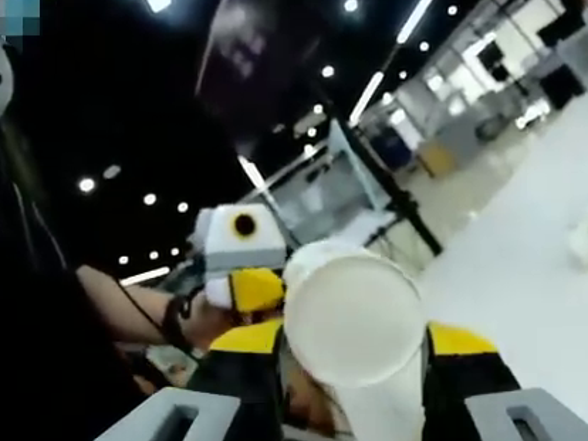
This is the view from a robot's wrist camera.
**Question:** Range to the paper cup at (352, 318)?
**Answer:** It's about 0.3ft away.

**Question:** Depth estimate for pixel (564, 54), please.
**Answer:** I'd say 3.7ft.

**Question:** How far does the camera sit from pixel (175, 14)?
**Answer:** Its depth is about 6.5ft.

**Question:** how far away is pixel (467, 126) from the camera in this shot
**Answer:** Looks like 14.2ft.

